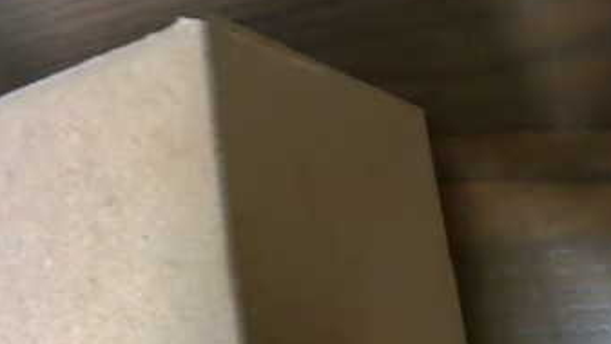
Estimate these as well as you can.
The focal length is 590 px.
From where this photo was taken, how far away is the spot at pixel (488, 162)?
16.6 cm, roughly.

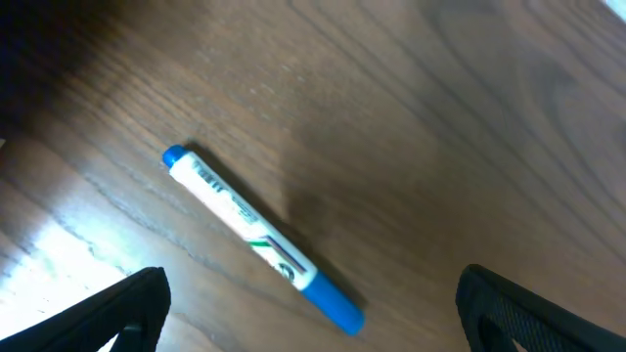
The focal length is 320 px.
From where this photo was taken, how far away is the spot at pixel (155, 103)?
17.2 cm, roughly.

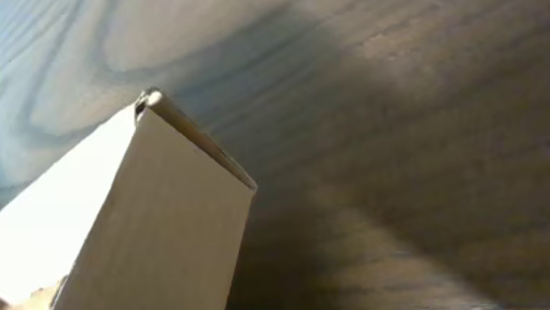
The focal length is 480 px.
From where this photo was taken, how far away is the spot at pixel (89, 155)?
13.2 cm, roughly.

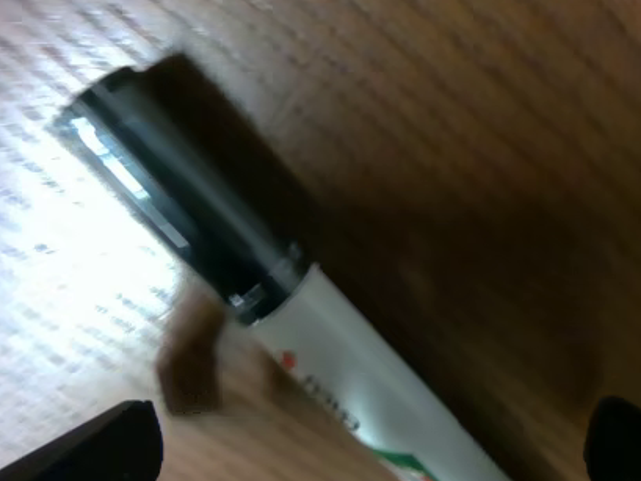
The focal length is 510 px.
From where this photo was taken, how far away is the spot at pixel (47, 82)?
8.0 cm, roughly.

